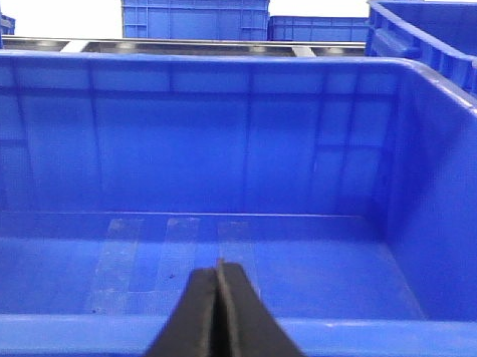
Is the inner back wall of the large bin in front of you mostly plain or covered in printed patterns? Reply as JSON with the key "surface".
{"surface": "plain"}
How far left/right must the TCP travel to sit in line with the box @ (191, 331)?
Should be 5 mm to the left.
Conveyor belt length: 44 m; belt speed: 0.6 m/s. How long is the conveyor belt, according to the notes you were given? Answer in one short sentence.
The conveyor belt is 44 m long.
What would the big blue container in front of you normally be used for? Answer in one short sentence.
It is normally used for storing or carrying items.
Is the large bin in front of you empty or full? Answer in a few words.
It looks empty.
